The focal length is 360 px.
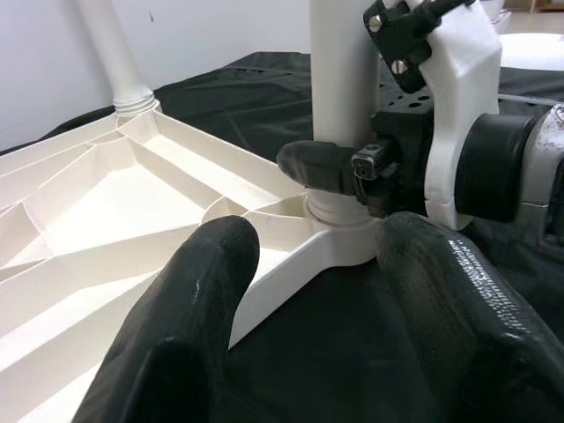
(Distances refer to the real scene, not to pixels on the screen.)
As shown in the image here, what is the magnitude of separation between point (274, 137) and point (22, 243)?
0.237m

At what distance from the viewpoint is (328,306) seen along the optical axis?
0.207m

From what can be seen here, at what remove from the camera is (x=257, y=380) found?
0.580 feet

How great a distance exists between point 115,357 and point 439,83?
13.5cm

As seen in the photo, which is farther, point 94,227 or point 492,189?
point 94,227

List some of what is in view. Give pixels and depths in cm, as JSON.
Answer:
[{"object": "leg", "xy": [343, 79], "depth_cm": 17.0}, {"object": "corner socket", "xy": [339, 239], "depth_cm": 21.2}]

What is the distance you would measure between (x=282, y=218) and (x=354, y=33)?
0.113m

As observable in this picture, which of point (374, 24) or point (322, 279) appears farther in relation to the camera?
point (322, 279)

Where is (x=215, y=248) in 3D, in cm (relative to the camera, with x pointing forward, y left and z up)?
(7.7, 1.5, -0.8)

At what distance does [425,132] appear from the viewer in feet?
0.492

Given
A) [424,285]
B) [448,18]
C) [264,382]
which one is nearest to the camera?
[424,285]

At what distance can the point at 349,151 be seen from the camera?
0.174 metres

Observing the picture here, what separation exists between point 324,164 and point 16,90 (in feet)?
1.382

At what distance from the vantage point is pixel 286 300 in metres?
0.213

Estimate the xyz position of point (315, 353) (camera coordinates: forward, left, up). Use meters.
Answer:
(0.185, -0.016, -0.074)

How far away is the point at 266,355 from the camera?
0.186 m

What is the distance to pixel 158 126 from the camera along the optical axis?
1.252 feet

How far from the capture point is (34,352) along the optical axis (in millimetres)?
161
